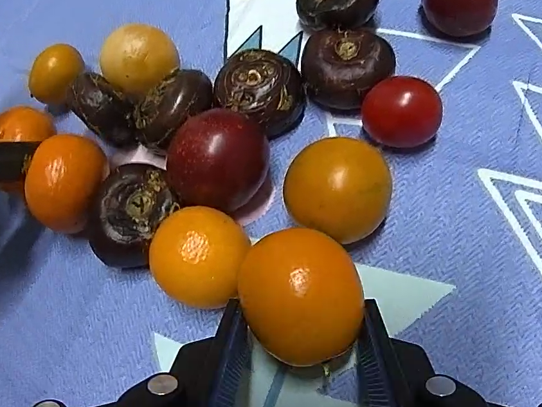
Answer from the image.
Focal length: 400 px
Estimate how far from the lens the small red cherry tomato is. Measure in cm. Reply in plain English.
About 13.9cm from the camera.
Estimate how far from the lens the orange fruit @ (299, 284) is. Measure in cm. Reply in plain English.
About 10.1cm from the camera.
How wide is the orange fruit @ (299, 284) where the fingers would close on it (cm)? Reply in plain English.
I'd put it at 3.4cm.
